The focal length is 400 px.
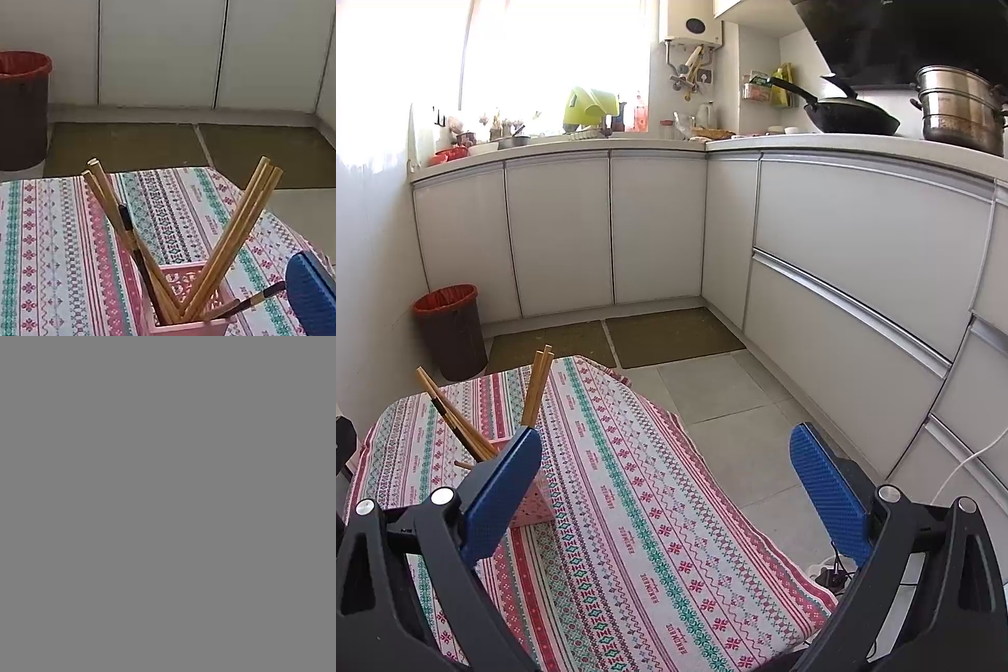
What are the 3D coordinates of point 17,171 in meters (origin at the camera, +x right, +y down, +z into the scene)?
(-0.441, 0.013, 1.113)

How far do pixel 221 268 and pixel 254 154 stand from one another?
0.98 meters

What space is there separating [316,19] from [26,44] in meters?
0.98

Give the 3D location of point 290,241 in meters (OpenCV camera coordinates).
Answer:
(0.185, 0.111, 0.572)

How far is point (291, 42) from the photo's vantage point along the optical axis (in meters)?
1.28

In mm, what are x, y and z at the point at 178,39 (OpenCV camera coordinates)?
(39, -413, 1230)

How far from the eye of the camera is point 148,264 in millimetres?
362

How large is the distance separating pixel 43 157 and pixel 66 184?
1.958 ft

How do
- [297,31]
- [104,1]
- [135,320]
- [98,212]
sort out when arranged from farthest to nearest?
[297,31] → [104,1] → [98,212] → [135,320]

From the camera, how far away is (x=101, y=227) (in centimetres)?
55.8

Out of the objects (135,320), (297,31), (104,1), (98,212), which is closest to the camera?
(135,320)

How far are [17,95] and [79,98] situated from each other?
0.34m

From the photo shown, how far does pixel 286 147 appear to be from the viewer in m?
1.37

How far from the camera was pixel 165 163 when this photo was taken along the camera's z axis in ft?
4.00

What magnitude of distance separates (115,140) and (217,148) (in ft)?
1.12

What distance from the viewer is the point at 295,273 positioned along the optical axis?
0.11 metres

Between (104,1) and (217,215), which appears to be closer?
(217,215)

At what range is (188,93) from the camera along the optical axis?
134.8cm

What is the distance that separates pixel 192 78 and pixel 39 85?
529mm

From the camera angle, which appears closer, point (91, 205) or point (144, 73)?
point (91, 205)

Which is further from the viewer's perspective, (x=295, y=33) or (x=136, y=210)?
(x=295, y=33)

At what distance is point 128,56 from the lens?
48.99 inches

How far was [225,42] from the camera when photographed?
4.115 ft
